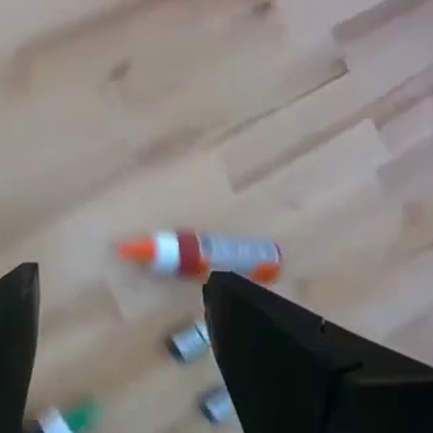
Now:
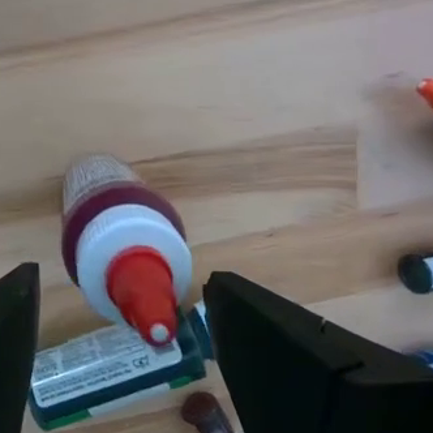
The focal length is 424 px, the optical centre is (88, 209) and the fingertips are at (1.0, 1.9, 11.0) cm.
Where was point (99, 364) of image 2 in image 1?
out of view
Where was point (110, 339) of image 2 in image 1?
out of view
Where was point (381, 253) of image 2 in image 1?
[154, 340]
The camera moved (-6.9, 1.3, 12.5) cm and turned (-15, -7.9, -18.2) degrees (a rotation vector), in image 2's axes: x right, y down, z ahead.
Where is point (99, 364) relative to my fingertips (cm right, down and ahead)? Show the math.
Match in image 1: out of view, so can't triangulate
Estimated depth ≈ 17.4 cm
Right of the camera = (x − centre x) × depth / focal length = (99 − 88) × 17.4 / 424 = 0.5 cm
Down from the camera = (y − centre y) × depth / focal length = (364 − 209) × 17.4 / 424 = 6.4 cm
From the fingertips = (right, down, depth) − fingertips = (0.5, 6.4, 17.4) − (1.0, 1.9, 11.0) = (-0.5, 4.5, 6.4) cm
Between the fingers? no
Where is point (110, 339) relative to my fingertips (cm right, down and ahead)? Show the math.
Match in image 1: out of view, so can't triangulate
Estimated depth ≈ 18.0 cm
Right of the camera = (x − centre x) × depth / focal length = (110 − 88) × 18.0 / 424 = 0.9 cm
Down from the camera = (y − centre y) × depth / focal length = (339 − 209) × 18.0 / 424 = 5.5 cm
From the fingertips = (right, down, depth) − fingertips = (0.9, 5.5, 18.0) − (1.0, 1.9, 11.0) = (-0.1, 3.6, 7.0) cm
Between the fingers? no
